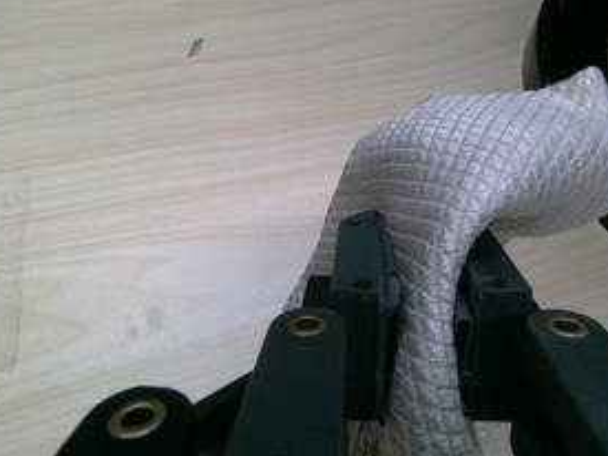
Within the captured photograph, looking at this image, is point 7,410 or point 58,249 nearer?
point 7,410

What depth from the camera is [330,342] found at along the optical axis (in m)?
0.068

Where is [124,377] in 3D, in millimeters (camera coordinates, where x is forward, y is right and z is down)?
(173, -61, 51)

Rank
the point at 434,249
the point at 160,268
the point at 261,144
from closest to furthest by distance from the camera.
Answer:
the point at 434,249, the point at 160,268, the point at 261,144

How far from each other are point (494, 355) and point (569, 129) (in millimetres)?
49

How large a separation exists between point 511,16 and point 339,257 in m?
0.241

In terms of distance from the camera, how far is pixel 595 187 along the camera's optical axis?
94 mm

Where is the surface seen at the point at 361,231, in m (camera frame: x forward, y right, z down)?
(0.096, 0.012, 0.001)

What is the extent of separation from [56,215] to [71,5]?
5.58 inches

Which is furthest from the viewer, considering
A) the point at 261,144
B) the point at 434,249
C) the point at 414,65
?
the point at 414,65

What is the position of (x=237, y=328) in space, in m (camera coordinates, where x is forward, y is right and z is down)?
(0.178, -0.023, 0.037)

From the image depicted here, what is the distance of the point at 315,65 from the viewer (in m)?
0.247

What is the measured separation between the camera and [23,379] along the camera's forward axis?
0.176 metres

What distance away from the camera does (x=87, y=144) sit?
0.749ft

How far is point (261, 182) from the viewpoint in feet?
0.692

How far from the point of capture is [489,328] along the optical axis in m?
0.075

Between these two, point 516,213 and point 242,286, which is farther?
point 242,286

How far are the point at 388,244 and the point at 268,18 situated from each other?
0.699 feet

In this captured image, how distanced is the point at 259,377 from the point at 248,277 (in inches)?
5.02

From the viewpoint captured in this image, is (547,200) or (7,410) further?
(7,410)

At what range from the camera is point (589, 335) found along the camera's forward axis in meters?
0.065

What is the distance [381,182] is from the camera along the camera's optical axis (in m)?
0.106

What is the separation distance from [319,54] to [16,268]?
168 mm
